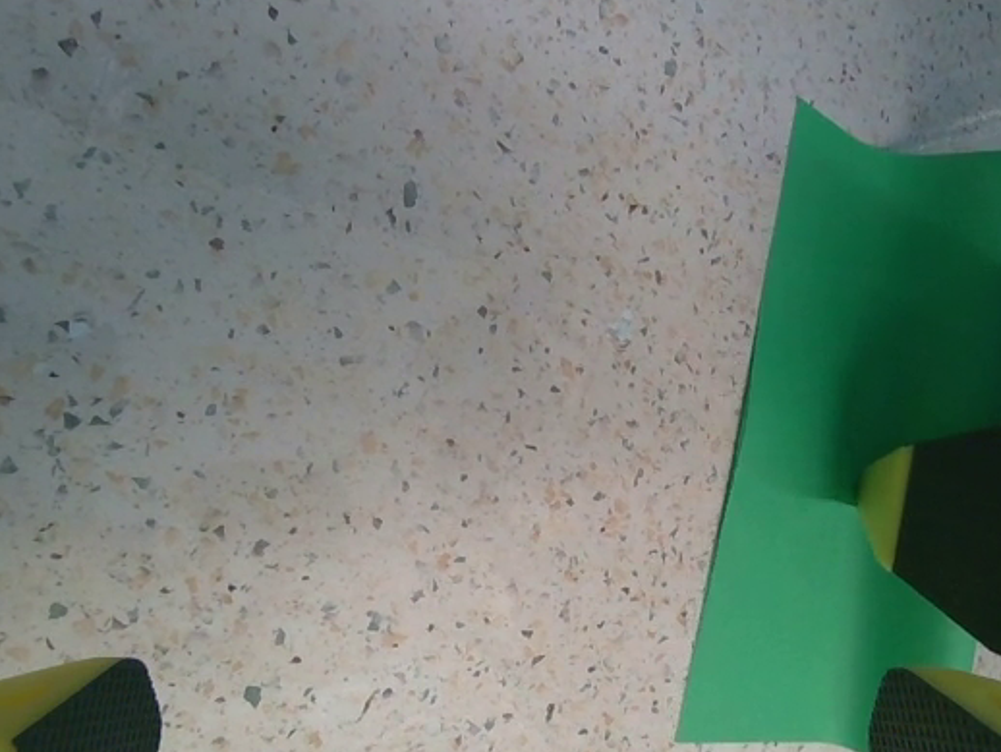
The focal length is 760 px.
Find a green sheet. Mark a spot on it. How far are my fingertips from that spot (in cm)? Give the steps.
Where the fingertips would meet: pixel (512, 698), depth ≈ 9.3 cm
Green sheet: pixel (891, 327), depth ≈ 24.8 cm
Ahead = object depth − fingertip depth = 24.8 − 9.3 = 15.5 cm
Right of the fingertips ≈ 12.8 cm
Down from the fingertips ≈ -6.6 cm
Distance = √(ahead² + right² + down²) = √(15.5² + 12.8² + (-6.6)²) = 21.2 cm
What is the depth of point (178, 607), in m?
0.137
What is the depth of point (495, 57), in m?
0.167
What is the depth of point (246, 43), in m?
0.139
